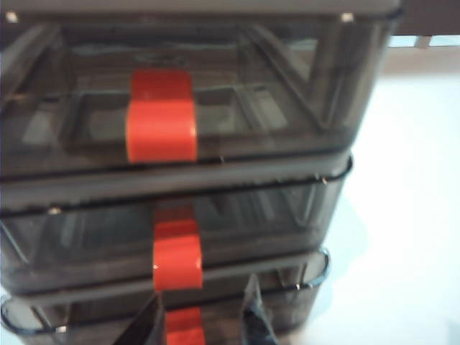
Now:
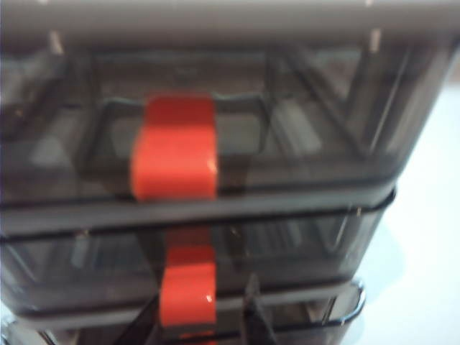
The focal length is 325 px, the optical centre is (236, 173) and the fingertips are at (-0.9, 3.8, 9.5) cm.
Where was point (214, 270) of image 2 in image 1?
[199, 240]
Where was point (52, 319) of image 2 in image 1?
[45, 296]
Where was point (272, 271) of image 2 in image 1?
[248, 243]
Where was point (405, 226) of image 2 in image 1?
[365, 202]
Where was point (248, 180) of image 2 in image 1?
[222, 151]
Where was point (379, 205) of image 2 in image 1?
[340, 175]
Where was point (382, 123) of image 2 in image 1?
[335, 102]
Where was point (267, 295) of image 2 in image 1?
[243, 266]
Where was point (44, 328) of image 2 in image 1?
[37, 305]
